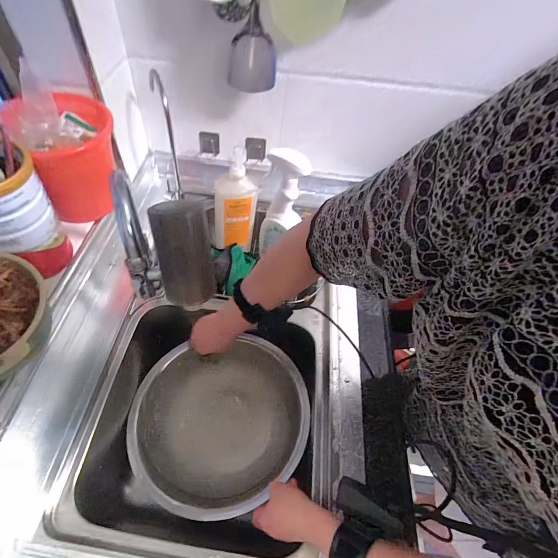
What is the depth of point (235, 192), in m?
0.615
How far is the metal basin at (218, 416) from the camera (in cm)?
57.4
